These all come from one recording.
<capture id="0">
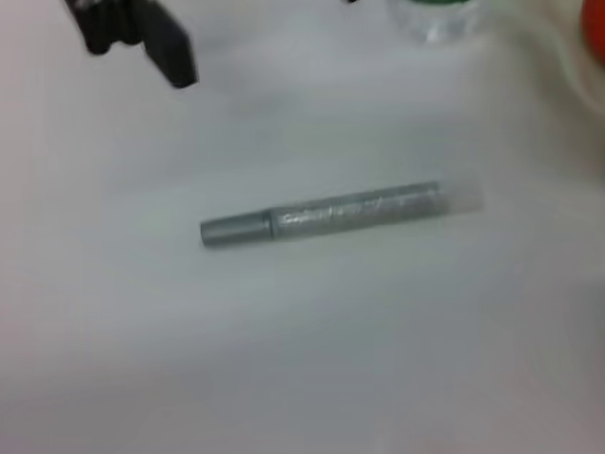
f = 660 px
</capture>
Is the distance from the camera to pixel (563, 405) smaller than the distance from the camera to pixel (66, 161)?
yes
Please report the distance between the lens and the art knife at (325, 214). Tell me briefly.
Roughly 302 mm from the viewpoint.
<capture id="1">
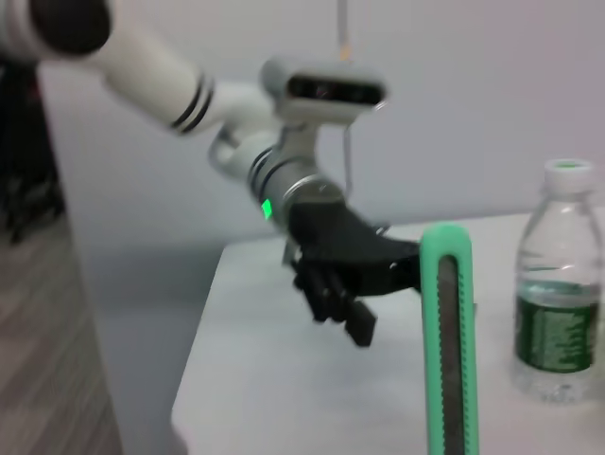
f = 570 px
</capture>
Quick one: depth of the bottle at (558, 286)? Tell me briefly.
The depth is 406 mm.
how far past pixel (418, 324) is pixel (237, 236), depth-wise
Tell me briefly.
Something like 294 mm.
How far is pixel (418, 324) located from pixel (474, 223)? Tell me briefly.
They're about 306 mm apart.
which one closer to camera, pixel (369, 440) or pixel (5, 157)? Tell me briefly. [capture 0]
Pixel (369, 440) is closer to the camera.
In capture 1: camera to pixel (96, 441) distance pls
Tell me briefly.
Roughly 1636 mm from the viewpoint.
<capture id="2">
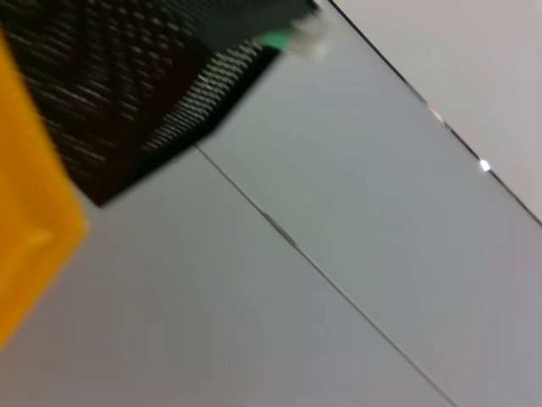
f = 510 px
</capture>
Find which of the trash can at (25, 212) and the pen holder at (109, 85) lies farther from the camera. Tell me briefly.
The farther one is the pen holder.
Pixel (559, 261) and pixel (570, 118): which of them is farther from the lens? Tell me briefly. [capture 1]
Looks like pixel (570, 118).
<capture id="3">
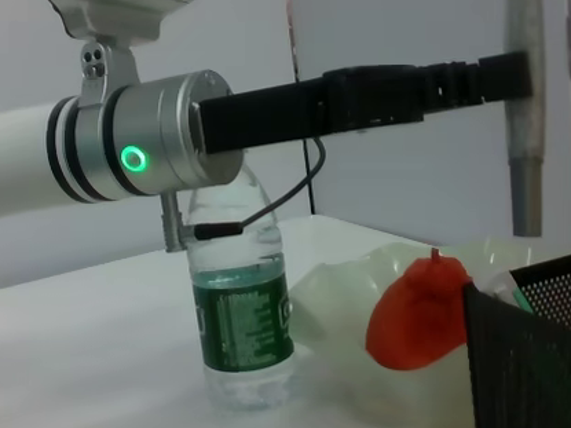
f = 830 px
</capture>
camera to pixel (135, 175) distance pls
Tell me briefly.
I'd estimate 407 mm.
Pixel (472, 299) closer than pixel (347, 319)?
yes
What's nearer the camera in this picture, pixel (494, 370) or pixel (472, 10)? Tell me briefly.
Pixel (494, 370).
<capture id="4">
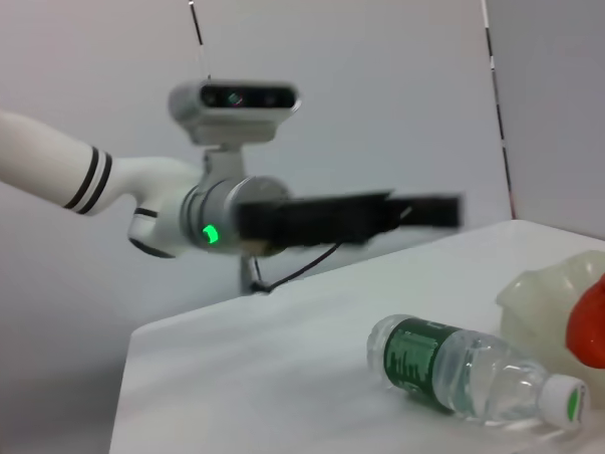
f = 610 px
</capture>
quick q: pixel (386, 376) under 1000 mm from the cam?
yes
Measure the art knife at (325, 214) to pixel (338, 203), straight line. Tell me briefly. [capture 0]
Estimated: 8 mm.
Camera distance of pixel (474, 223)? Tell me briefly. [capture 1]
It's about 827 mm away.
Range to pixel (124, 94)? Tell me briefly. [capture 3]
Its depth is about 414 mm.
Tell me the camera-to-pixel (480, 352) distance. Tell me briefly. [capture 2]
Roughly 568 mm from the viewpoint.
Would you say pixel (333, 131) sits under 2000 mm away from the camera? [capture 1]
yes
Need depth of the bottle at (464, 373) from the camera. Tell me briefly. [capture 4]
The depth is 425 mm.
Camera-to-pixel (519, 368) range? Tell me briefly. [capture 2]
Roughly 590 mm from the viewpoint.
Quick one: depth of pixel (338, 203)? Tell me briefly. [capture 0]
About 303 mm from the camera.
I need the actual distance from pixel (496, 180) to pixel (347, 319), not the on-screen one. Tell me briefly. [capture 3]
The distance is about 239 mm.
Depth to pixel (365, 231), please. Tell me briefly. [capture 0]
That's 307 mm.
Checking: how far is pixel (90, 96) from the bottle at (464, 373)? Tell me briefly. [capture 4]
Straight line: 624 mm.
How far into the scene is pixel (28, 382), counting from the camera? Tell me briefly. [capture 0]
286 mm, roughly.
